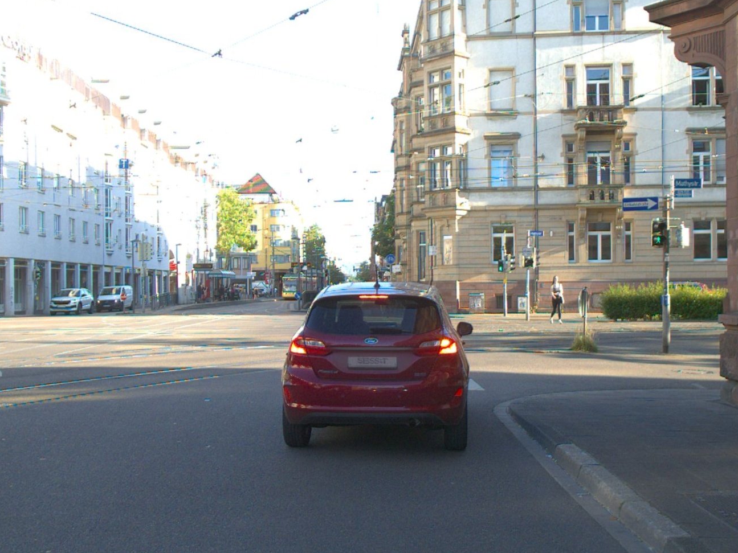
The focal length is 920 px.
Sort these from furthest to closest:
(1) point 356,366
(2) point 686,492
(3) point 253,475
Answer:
1. (1) point 356,366
2. (3) point 253,475
3. (2) point 686,492

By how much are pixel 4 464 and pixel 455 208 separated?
138 ft

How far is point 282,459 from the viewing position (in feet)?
25.8

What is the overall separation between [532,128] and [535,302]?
29.1 feet

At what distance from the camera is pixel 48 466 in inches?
303

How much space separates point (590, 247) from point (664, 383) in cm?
4050

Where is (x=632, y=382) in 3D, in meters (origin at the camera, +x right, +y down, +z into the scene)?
(4.19, 1.61, 14.57)

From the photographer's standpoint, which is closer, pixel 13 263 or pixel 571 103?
pixel 571 103

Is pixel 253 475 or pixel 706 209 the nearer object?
pixel 253 475

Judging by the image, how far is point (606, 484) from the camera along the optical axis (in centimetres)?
670

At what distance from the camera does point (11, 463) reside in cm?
777

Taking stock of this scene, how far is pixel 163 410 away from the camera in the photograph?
36.1 feet

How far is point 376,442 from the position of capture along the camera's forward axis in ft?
28.5

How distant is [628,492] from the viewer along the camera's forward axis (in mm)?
6227

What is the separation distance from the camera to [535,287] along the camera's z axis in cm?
4895

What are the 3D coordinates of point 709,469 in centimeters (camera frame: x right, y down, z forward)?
(258, 140, 695)

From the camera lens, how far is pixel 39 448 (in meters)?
8.52

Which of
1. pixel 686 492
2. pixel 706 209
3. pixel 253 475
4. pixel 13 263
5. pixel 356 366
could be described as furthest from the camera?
pixel 13 263

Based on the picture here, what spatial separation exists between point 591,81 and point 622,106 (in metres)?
2.42

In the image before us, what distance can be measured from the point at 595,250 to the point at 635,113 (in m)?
8.92

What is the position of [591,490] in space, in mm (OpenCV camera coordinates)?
(1647, 1515, 6800)

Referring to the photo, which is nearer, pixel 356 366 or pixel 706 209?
pixel 356 366

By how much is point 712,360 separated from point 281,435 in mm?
11572
